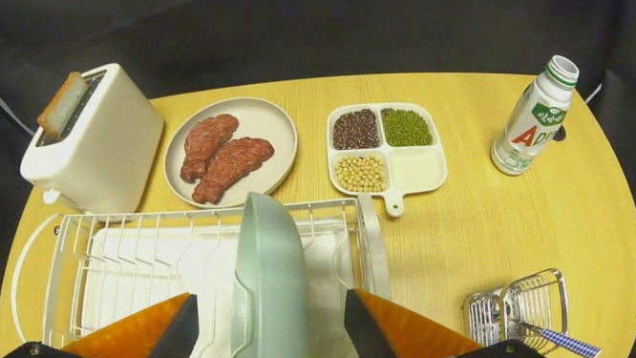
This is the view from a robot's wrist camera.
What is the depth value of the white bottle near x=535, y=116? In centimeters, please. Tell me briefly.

Looks like 28.5 centimeters.

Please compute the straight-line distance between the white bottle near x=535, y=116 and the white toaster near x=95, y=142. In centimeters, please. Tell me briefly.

Somewhere around 52.1 centimeters.

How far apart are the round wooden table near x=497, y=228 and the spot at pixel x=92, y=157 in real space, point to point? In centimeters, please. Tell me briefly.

Straight line: 51.4 centimeters.

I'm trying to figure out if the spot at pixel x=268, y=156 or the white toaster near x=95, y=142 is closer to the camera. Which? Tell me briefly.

Closer: the white toaster near x=95, y=142

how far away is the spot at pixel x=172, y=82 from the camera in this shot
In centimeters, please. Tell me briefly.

Maybe 58.9 centimeters.

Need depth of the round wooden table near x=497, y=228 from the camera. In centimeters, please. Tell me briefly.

Approximately 35.0 centimeters.

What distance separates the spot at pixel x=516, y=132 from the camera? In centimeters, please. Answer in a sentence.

It's about 32.7 centimeters away.

